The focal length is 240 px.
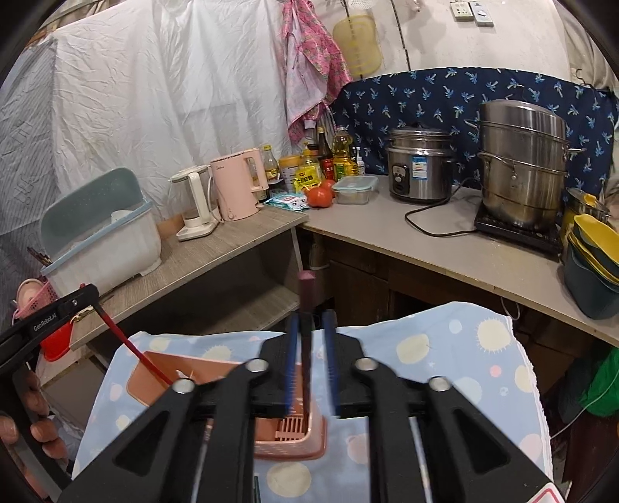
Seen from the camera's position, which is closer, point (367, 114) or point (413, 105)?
point (413, 105)

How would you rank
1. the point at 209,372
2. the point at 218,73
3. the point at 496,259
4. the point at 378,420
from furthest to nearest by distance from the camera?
the point at 218,73, the point at 496,259, the point at 209,372, the point at 378,420

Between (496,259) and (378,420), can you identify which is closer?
(378,420)

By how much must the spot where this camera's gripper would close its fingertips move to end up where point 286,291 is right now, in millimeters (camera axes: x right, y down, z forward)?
(-102, 92, 868)

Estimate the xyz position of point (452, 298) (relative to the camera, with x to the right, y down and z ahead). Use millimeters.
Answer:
(363, 98, 536)

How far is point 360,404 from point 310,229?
2.276 ft

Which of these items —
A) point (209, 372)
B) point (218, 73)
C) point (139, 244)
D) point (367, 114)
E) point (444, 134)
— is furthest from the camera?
point (367, 114)

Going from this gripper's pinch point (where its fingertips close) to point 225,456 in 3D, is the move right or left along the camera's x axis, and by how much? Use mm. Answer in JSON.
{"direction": "left", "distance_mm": 20}

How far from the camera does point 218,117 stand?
81.0 cm

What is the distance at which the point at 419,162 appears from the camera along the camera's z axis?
0.673 metres

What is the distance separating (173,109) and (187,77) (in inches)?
7.18

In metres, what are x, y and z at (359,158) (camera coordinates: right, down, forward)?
(0.237, -0.492, 1.077)

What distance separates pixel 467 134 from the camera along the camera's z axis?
713 millimetres

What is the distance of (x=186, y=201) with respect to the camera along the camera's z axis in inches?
29.96

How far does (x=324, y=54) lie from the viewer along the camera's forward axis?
0.842 meters

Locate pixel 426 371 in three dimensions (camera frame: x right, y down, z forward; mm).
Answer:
(158, 152, 276)

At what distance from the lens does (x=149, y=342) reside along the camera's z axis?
38.7cm

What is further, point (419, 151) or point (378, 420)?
point (419, 151)

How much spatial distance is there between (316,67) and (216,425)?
125.9 centimetres

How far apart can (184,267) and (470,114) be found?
1.123 metres

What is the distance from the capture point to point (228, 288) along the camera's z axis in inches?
41.18

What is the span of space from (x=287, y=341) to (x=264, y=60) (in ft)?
3.979

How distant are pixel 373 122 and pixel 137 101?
1044 millimetres

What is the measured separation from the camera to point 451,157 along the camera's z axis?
25.71 inches

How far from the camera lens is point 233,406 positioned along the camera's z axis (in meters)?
0.054

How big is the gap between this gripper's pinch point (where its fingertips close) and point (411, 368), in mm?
238

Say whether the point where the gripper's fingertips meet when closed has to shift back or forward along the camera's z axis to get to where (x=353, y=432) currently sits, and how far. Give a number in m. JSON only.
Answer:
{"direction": "forward", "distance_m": 0.105}
